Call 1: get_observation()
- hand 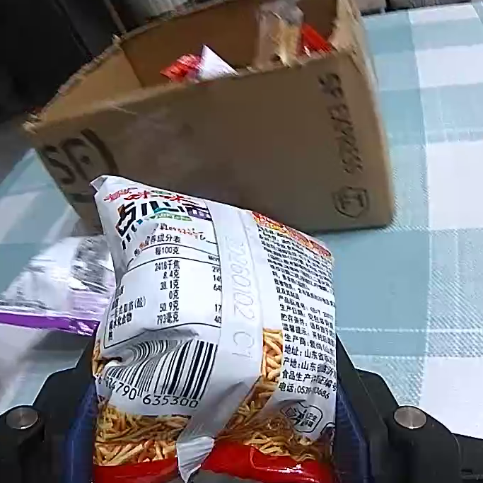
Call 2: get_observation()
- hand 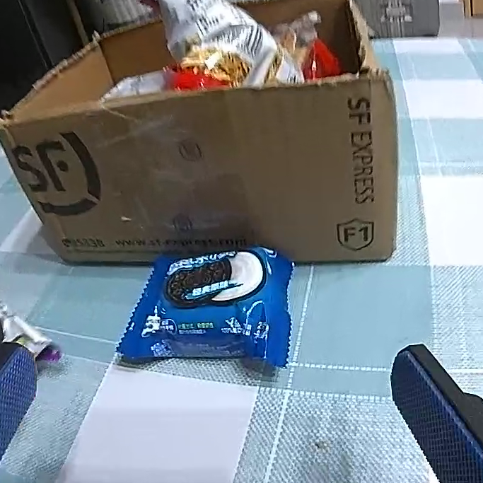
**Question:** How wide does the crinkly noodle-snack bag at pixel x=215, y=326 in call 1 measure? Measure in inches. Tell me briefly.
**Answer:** Best guess: 2.1 inches.

